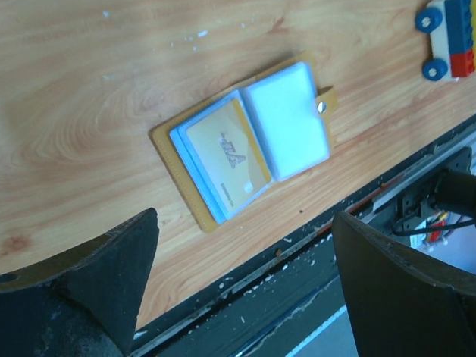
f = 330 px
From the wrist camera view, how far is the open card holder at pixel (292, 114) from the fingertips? 159 mm
